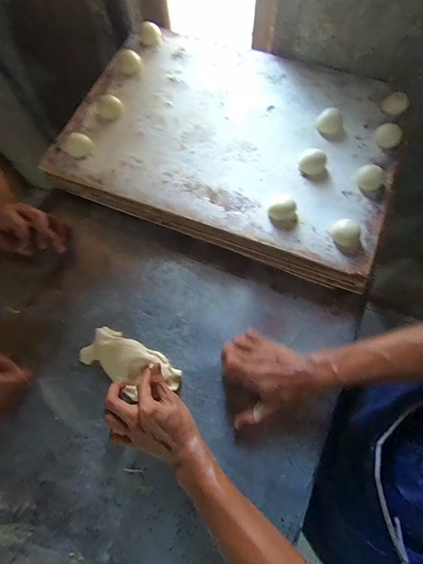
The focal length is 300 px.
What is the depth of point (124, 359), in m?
0.448
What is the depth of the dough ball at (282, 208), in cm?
48.2
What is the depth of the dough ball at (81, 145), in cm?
54.8
